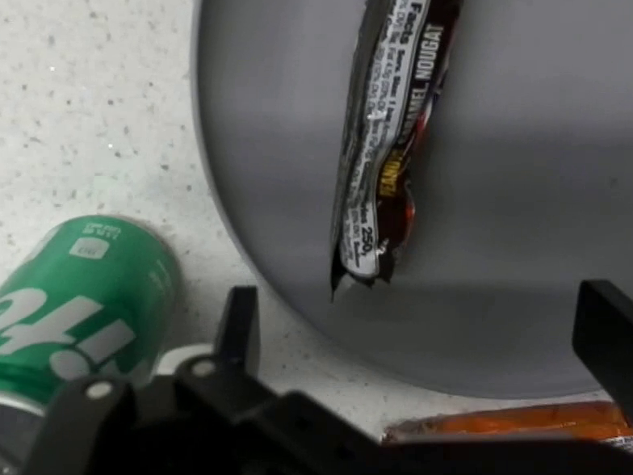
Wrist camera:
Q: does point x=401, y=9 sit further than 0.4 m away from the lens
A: No
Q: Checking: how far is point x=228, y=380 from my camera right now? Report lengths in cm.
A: The estimated depth of point x=228, y=380 from the camera is 10.8 cm.
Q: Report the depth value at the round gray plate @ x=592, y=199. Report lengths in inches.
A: The distance between the lens and the round gray plate @ x=592, y=199 is 9.2 in.
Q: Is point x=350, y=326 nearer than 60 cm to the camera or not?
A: Yes
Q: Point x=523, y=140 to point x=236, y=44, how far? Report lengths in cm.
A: Going straight from point x=523, y=140 to point x=236, y=44 covers 11.0 cm.
